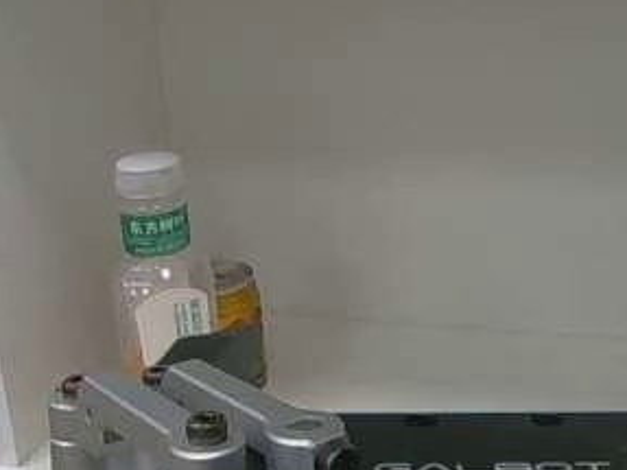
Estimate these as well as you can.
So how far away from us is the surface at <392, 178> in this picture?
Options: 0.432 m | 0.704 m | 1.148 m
0.704 m
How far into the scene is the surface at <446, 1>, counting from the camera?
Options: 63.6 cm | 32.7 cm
63.6 cm
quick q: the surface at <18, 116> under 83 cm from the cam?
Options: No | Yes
Yes
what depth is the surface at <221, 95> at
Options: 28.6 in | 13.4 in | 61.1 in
28.6 in
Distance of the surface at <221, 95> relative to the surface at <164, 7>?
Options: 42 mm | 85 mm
85 mm
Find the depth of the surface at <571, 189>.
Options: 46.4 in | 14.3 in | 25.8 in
25.8 in
